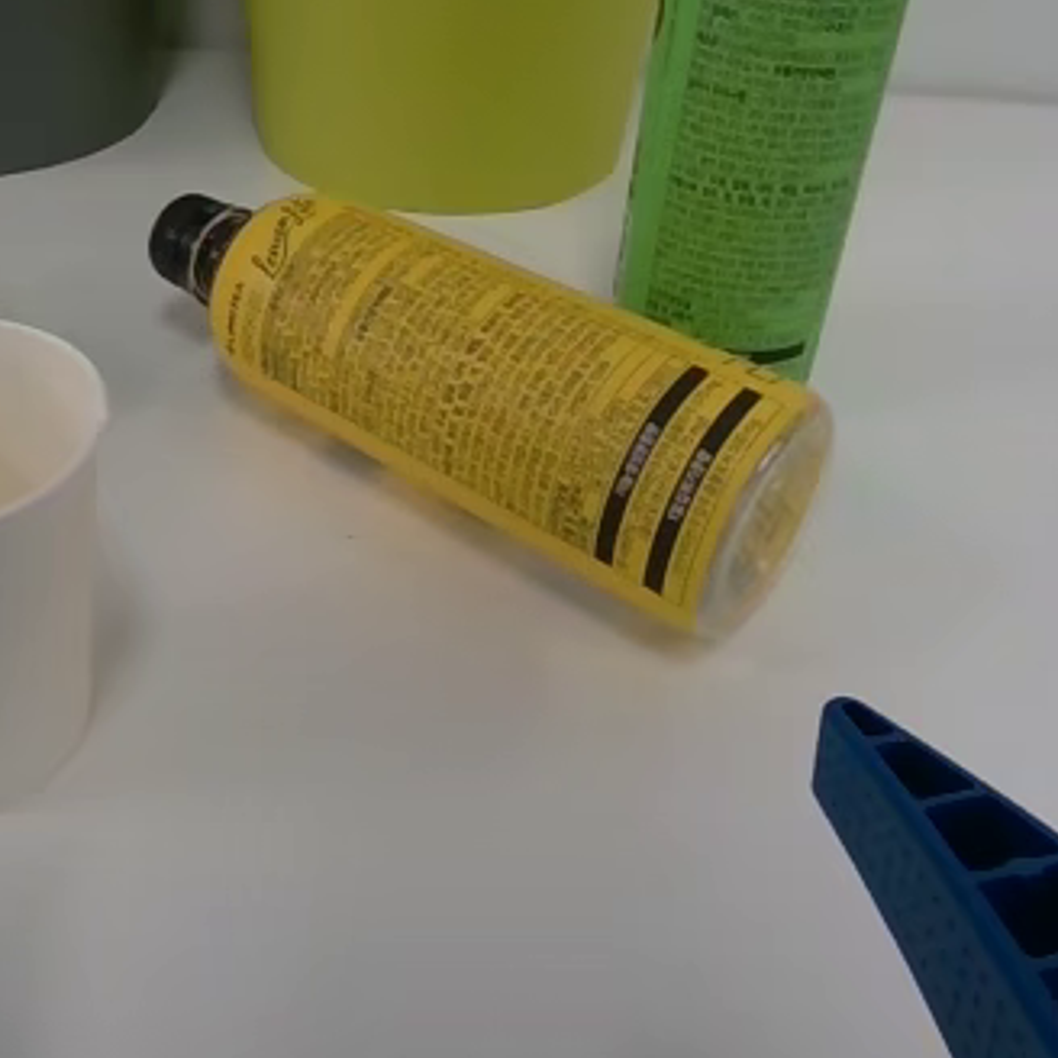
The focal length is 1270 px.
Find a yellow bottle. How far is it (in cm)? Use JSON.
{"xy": [501, 398], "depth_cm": 30.0}
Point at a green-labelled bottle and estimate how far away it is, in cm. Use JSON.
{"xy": [782, 56], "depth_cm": 31.5}
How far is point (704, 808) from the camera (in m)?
0.265
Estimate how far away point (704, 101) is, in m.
0.330
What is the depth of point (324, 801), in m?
0.264
